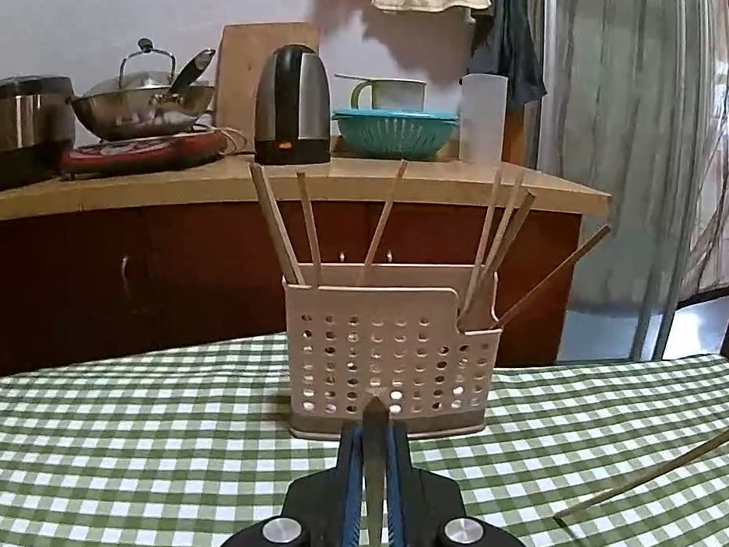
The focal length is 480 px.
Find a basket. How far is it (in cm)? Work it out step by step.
Position in the image: (390, 338)
Edges: (289, 350), (497, 347)
Span in the image = sqrt((497 - 289)^2 + (350 - 347)^2) = 208 px
True span: about 17.8 cm
Depth = focal length * true span / span in the image = 480 * 17.8 / 208 = 41.1 cm
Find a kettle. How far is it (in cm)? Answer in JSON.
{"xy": [295, 99], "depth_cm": 78.3}
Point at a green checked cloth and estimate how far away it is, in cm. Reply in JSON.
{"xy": [74, 468], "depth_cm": 34.8}
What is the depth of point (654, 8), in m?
1.31
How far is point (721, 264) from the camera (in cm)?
182.3
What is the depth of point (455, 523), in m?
0.08
